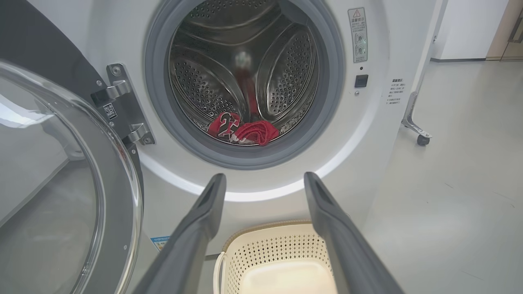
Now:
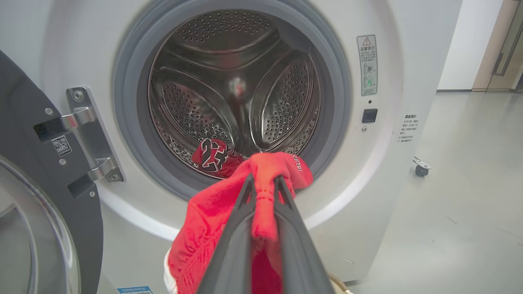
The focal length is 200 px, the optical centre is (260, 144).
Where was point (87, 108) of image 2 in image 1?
[124, 81]
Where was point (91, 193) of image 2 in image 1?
[133, 151]
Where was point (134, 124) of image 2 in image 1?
[161, 94]
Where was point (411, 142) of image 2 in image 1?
[399, 104]
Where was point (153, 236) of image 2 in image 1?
[180, 189]
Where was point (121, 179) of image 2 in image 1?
[153, 142]
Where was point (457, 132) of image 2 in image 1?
[464, 102]
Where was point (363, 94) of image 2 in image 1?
[354, 61]
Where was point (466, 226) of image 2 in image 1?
[461, 188]
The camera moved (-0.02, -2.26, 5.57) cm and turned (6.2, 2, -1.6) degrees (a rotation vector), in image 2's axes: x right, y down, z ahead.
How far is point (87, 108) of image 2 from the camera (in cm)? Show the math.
Match in image 1: (124, 81)
Lens distortion: too large to triangulate
Depth by eye ~ 23.1 cm
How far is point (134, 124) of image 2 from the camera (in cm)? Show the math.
Match in image 1: (161, 94)
Lens distortion: small
With the camera's turn undone = (161, 94) rotated by (-6.2, -2, 1.6) degrees = (156, 113)
Disparity in x = 156 - 134 = 22 px
Pixels from centre = 156 - 260 = -104 px
Depth = (focal length * move right - pixels from centre * move ahead) / disparity = (200 * (-0.02) - (-104) * 5.57) / 22 = (-4 - (-579.28)) / 22 = 575.28 / 22 = 26.1 cm
